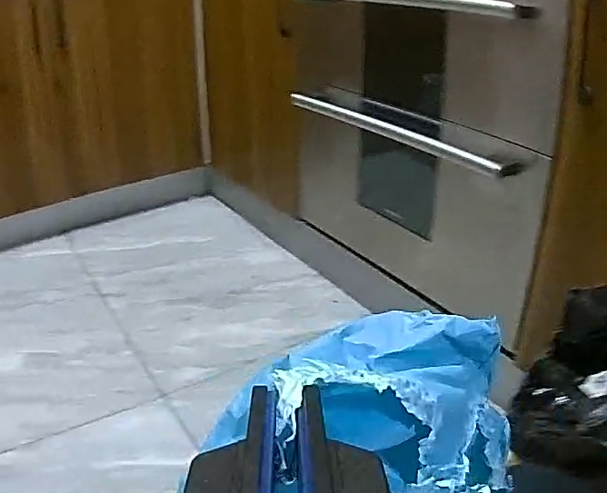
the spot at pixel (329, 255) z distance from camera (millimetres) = 1191
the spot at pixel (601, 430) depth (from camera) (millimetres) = 239
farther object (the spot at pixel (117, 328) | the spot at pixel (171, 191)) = spot at pixel (171, 191)
